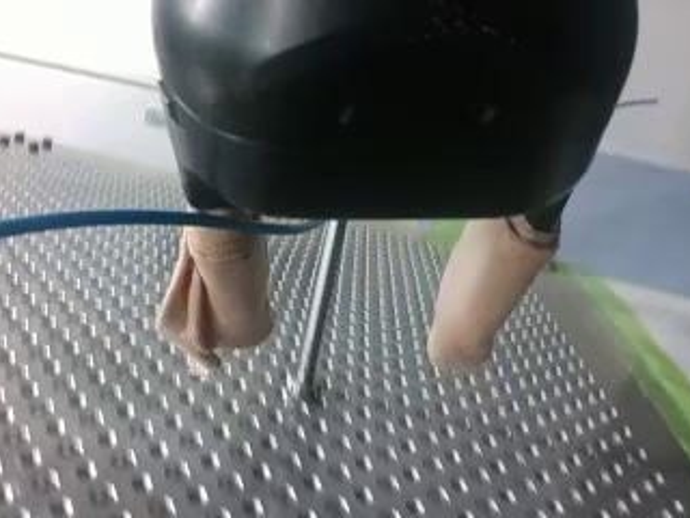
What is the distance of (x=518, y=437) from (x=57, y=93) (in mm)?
1039

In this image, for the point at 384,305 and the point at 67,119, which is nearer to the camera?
the point at 384,305

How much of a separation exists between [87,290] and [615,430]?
0.986 ft

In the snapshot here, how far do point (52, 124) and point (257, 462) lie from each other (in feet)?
3.385

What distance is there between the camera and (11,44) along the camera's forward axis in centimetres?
118.1

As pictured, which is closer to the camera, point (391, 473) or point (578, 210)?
point (391, 473)

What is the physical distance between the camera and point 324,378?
330 mm

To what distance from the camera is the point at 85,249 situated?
16.94 inches

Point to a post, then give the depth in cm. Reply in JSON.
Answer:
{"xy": [320, 301], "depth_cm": 30.1}

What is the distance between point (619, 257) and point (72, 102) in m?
0.891

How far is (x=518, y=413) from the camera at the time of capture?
0.346 m

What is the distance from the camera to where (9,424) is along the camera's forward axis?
24.3cm

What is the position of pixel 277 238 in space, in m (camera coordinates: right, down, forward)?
(-0.057, -0.017, 0.551)

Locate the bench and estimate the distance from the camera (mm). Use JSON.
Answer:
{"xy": [18, 430], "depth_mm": 241}

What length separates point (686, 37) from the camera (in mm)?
1268

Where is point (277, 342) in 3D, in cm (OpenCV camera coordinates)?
(-3.8, 4.6, 36.2)

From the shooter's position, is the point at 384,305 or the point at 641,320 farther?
the point at 641,320

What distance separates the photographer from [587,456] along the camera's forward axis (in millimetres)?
319

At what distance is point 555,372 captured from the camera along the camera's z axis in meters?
0.414
